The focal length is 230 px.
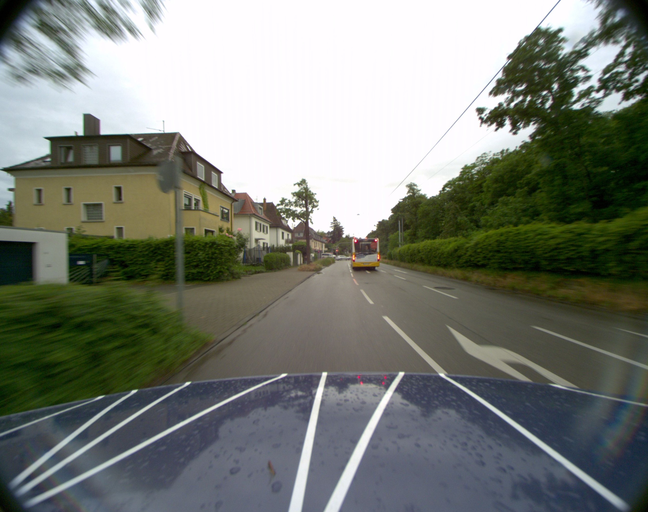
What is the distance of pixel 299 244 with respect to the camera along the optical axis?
110 feet

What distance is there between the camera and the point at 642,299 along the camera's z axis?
5552mm

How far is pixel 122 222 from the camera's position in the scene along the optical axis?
54.8 ft

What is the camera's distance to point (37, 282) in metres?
9.41

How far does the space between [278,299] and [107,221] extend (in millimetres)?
16965

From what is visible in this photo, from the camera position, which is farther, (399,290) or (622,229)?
(399,290)

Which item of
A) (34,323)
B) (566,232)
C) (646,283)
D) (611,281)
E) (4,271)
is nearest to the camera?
(34,323)

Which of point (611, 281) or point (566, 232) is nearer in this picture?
point (611, 281)

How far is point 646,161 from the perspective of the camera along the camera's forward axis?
13954mm

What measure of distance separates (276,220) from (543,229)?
40736 mm

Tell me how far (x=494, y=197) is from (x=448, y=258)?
12.2m

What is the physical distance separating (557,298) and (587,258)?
1495mm

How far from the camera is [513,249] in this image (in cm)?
926

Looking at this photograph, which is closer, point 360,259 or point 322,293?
point 322,293

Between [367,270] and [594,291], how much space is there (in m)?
15.6

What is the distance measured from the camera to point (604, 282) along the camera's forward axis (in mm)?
6483

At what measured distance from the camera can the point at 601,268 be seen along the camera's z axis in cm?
643

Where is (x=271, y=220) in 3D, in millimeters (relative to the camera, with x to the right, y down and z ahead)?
(-10486, -7515, 44767)

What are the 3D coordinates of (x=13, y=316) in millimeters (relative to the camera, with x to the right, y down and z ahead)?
(-3122, 578, 2282)

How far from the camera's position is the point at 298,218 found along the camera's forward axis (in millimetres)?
21325

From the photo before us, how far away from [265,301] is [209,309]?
6.45 ft

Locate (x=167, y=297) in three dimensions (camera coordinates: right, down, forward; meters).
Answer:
(-5.96, 1.49, 8.60)

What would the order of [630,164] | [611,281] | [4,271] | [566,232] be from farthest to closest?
[630,164]
[4,271]
[566,232]
[611,281]
